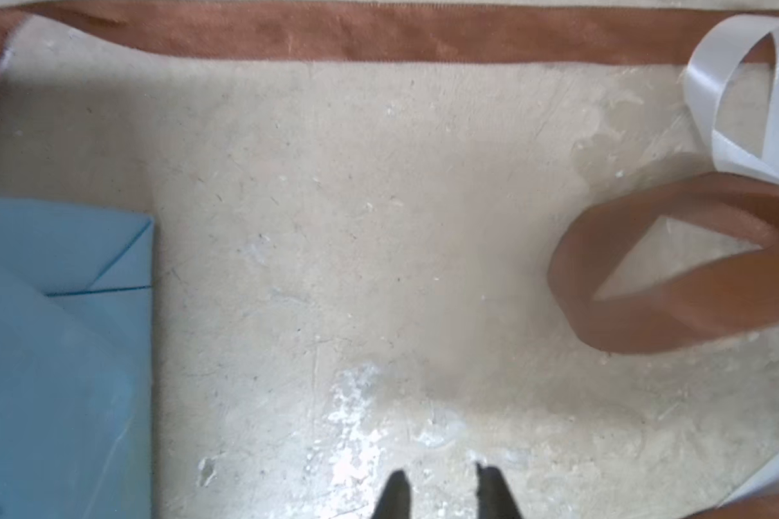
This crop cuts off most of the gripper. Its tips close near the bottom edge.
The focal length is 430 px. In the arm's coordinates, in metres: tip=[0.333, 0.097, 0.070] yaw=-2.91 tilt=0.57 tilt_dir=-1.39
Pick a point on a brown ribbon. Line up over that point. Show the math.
Brown ribbon: at (363, 29)
Going straight down, the gripper lands at: (439, 418)
Error right in the picture ≈ -0.029 m
Error up in the picture ≈ 0.133 m
Picture right, in the arm's axes = (cos(yaw), sin(yaw)) = (cos(-2.91), sin(-2.91)) = (-0.973, -0.230)
Picture up, in the arm's axes = (-sin(yaw), cos(yaw)) = (0.230, -0.973)
Move = error right · picture right + error up · picture up = -0.029 · (-0.973, -0.230) + 0.133 · (0.230, -0.973) = (0.059, -0.123) m
Target = tip + move = (0.333, 0.097) + (0.059, -0.123) = (0.392, -0.026) m
Distance to move = √(0.059² + (-0.123)²) = 0.136 m
Lined up before moving (within 0.02 m)? 0.136 ≥ 0.02, so no
